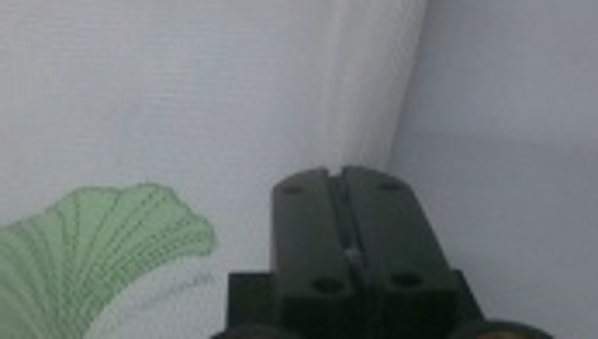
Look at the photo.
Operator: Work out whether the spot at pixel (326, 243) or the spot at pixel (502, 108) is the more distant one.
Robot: the spot at pixel (502, 108)
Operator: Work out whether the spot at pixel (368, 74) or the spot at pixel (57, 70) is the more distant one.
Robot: the spot at pixel (57, 70)
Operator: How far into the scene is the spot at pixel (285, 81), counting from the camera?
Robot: around 0.136 m
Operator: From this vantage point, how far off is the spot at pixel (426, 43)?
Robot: around 0.128 m
